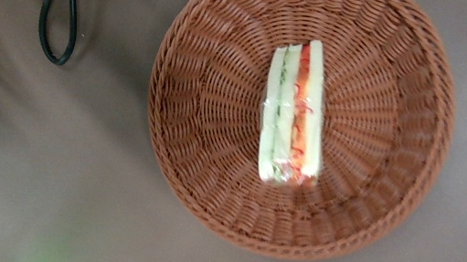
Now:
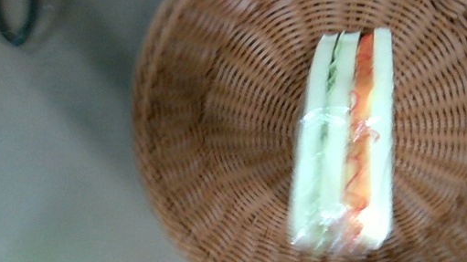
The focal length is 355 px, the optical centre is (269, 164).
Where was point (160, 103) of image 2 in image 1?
[167, 100]
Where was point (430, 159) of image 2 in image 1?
[361, 131]
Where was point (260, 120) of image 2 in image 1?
[240, 110]
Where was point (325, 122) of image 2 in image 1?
[278, 106]
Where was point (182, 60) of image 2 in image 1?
[182, 69]
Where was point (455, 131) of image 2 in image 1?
[377, 110]
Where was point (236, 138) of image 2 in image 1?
[223, 124]
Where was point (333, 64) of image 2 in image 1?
[284, 66]
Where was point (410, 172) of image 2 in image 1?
[348, 142]
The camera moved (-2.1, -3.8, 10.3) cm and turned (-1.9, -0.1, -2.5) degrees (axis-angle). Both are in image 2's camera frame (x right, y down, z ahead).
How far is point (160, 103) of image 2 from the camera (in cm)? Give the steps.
Same point in image 1: (167, 100)
Lens distortion: small
Without the rotation = (167, 100) rotated by (1.9, 0.1, 2.5) degrees = (170, 83)
Shift in y = 83 - 103 = -20 px
Pixels from centre = 83 - 164 = -81 px
Depth = (focal length × move down - pixels from centre × move ahead) / shift = (355 × (-3.8) - (-81) × 10.3) / (-20) = (-1349 - (-834.3)) / (-20) = -514.7 / (-20) = 25.7 cm
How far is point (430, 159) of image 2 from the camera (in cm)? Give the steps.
Same point in image 1: (361, 131)
Lens distortion: small
Without the rotation = (361, 131) rotated by (1.9, 0.1, 2.5) degrees = (364, 123)
Shift in x = 364 - 430 = -66 px
Pixels from centre = 364 - 269 = 95 px
Depth = (focal length × move right - pixels from centre × move ahead) / shift = (355 × (-2.1) - 95 × 10.3) / (-66) = (-745.5 - 978.5) / (-66) = -1724 / (-66) = 26.1 cm
